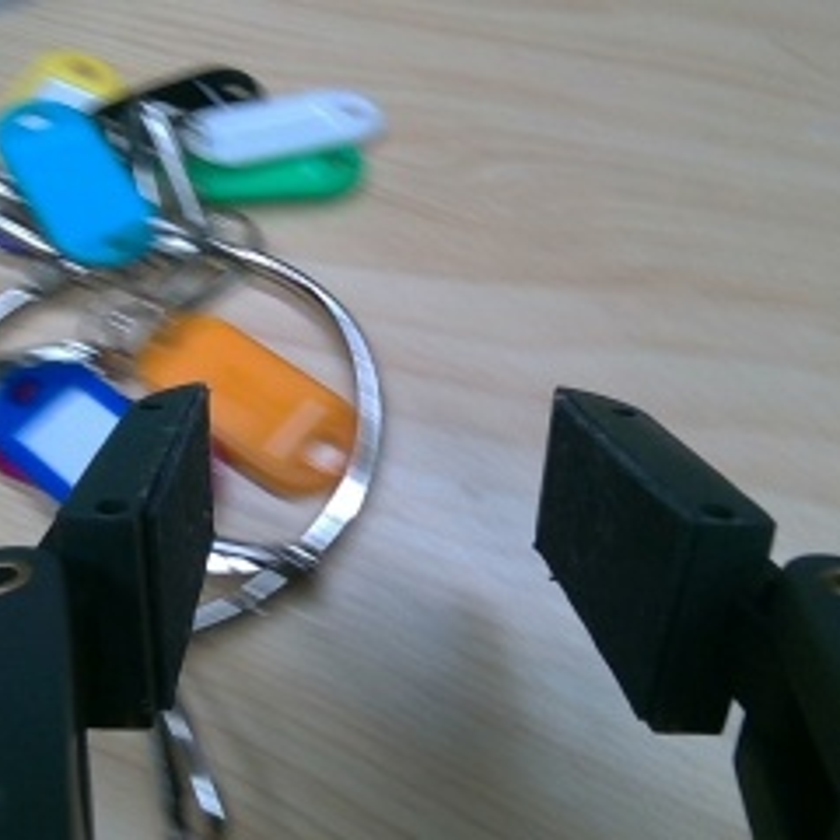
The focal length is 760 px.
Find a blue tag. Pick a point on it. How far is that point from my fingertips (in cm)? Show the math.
Where the fingertips would meet: at (377, 464), depth: about 11.2 cm
Blue tag: at (57, 411), depth: about 14.0 cm
Forward = object depth - fingertip depth = 14.0 - 11.2 = 2.8 cm
Right of the fingertips: about -5.6 cm
Down from the fingertips: about -0.8 cm
Straight-line distance = sqrt(forward^2 + right^2 + down^2) = sqrt(2.8^2 + (-5.6)^2 + (-0.8)^2) = 6.3 cm
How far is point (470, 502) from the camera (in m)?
0.14
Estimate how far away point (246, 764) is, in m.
0.12
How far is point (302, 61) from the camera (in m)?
0.20
